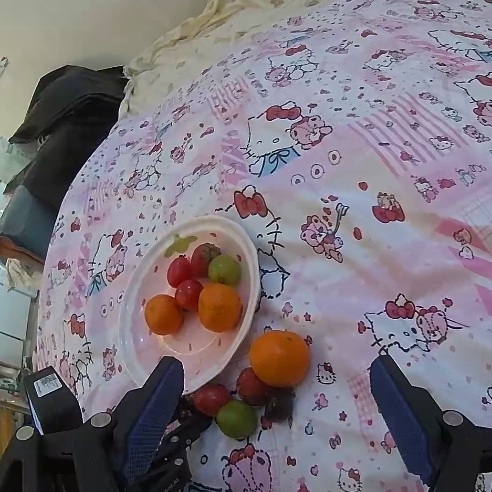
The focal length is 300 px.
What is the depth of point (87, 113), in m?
0.836
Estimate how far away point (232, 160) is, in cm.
34.0
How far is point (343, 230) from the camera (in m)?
0.237
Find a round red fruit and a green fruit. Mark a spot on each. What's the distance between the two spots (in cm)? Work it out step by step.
Round red fruit: pixel (188, 291), depth: about 29.0 cm
Green fruit: pixel (236, 418), depth: about 20.5 cm
Difference in the image plane: about 11.1 cm
Depth difference = 29.0 - 20.5 = 8.5 cm
Distance = sqrt(difference in the image plane^2 + depth difference^2) = sqrt(11.1^2 + 8.5^2) = 14.0 cm
